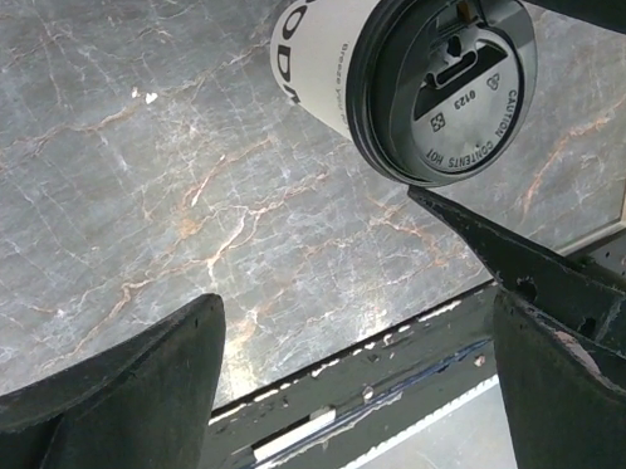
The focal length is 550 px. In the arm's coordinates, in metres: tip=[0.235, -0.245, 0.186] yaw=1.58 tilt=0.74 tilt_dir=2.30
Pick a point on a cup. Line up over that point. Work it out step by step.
Cup: pixel (404, 54)
Where the gripper would land: (166, 159)
Offset right in the image ~ 0.058 m
Offset up in the image ~ 0.057 m
Image right, in the arm's axes = (cos(yaw), sin(yaw)) = (cos(1.58), sin(1.58)) = (-0.009, 1.000)
Image up, in the arm's axes = (-sin(yaw), cos(yaw)) = (-1.000, -0.009)
Move = offset right * image right + offset up * image up = 0.058 * (-0.009, 1.000) + 0.057 * (-1.000, -0.009) = (-0.058, 0.057) m
New position = tip + move = (0.235, -0.245) + (-0.058, 0.057) = (0.177, -0.188) m
Length of the move = sqrt((-0.058)**2 + 0.057**2) = 0.081 m
Lined up to begin with (within 0.02 m)? 0.081 >= 0.02, so no
